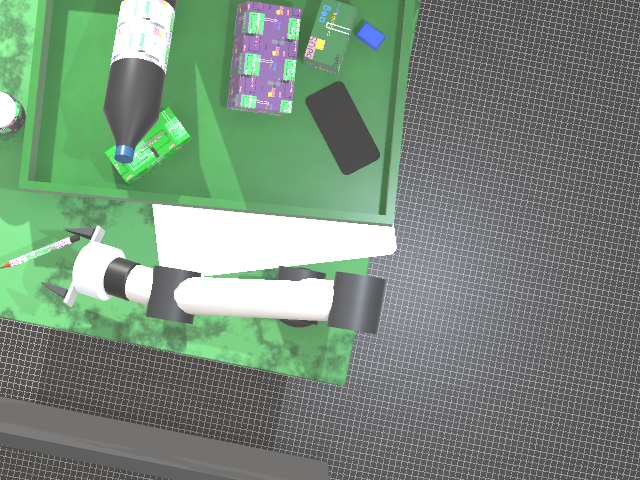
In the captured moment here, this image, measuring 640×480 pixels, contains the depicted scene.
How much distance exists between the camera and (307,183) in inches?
123.75

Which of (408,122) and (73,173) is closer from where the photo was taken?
(73,173)

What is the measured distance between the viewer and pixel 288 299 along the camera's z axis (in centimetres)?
281.7

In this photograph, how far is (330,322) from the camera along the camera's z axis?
276.8 centimetres

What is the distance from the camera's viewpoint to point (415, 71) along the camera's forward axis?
153.87 inches

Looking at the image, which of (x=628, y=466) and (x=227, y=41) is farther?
(x=628, y=466)

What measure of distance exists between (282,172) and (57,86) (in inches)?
15.51

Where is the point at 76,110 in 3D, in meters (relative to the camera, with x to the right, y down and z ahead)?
(-0.398, -0.212, 3.149)

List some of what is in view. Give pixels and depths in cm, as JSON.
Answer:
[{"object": "box", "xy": [264, 58], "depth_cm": 308.0}]

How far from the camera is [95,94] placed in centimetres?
315.0

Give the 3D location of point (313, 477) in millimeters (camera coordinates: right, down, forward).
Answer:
(-11, 417, 3383)

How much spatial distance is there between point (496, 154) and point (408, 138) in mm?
181

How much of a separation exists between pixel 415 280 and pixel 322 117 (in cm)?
82.0

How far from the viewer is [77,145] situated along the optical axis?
314.6cm

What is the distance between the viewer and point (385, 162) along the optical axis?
10.318 feet

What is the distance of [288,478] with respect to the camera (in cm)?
324.7

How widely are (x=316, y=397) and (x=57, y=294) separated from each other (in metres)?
0.879
